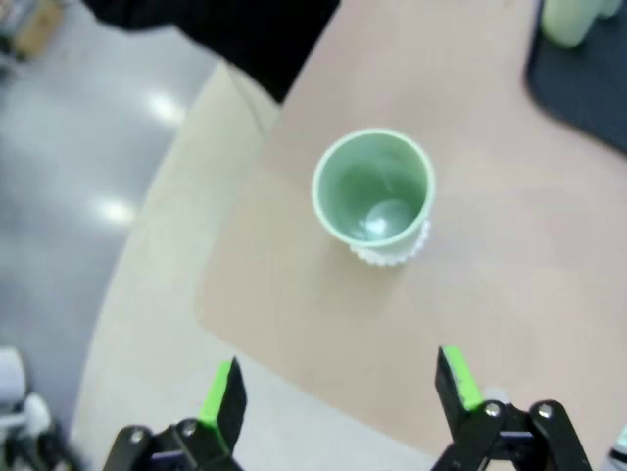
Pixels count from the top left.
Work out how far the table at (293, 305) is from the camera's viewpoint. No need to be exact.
About 0.42 m from the camera.
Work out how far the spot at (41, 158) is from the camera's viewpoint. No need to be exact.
About 1.97 m from the camera.
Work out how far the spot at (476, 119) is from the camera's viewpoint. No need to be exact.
About 0.39 m from the camera.
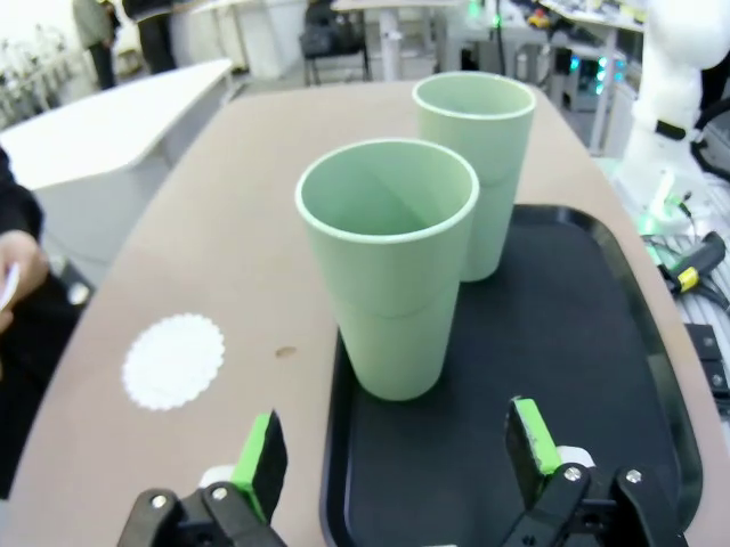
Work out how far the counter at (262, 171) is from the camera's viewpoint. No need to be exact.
About 0.52 m from the camera.
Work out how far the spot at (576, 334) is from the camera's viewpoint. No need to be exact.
About 0.31 m from the camera.
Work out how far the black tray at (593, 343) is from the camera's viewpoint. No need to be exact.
About 0.30 m from the camera.
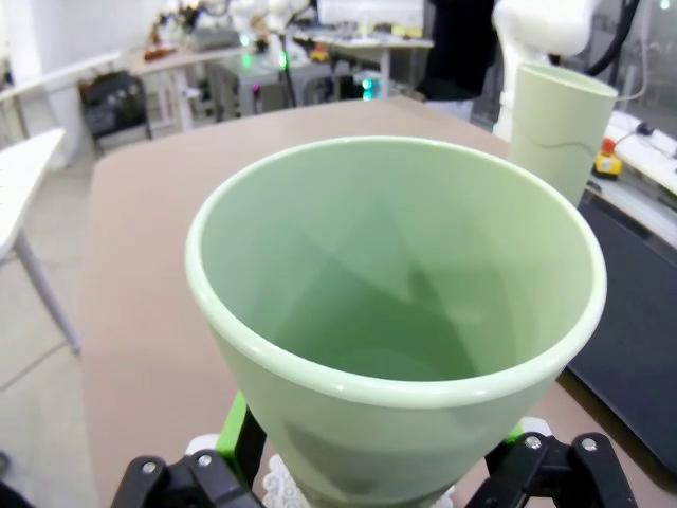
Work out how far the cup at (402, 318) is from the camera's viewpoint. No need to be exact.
About 0.13 m from the camera.
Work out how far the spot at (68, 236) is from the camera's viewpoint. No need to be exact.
About 1.84 m from the camera.
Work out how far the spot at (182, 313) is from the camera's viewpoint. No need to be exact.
About 0.27 m from the camera.
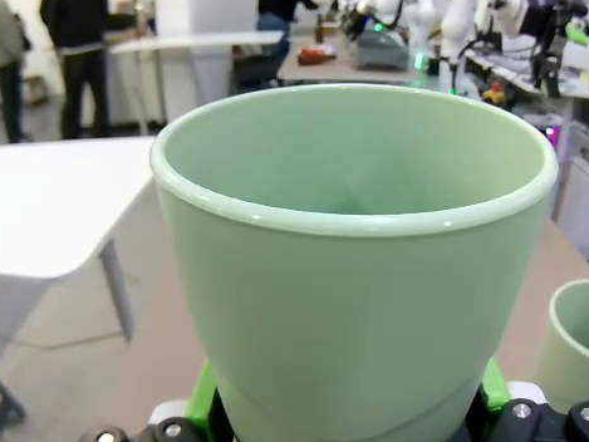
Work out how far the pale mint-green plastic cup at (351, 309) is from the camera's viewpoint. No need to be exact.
About 0.06 m from the camera.
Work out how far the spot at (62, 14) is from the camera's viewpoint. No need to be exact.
About 2.96 m from the camera.
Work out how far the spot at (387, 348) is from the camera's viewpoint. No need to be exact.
About 0.07 m from the camera.
